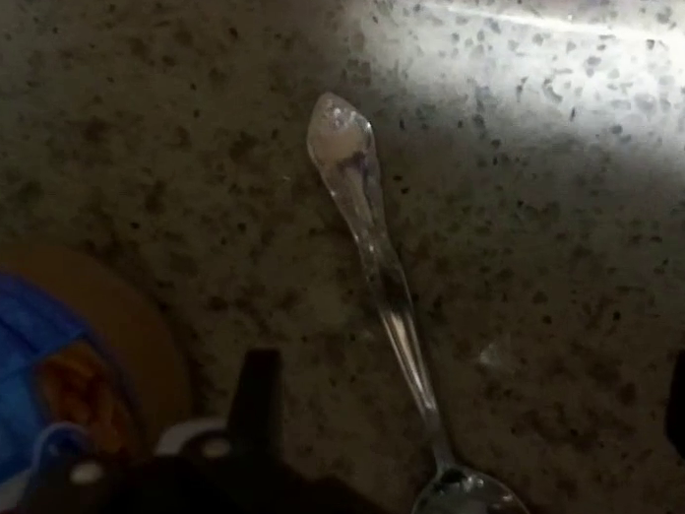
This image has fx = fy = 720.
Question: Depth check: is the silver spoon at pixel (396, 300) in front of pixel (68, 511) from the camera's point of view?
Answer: no

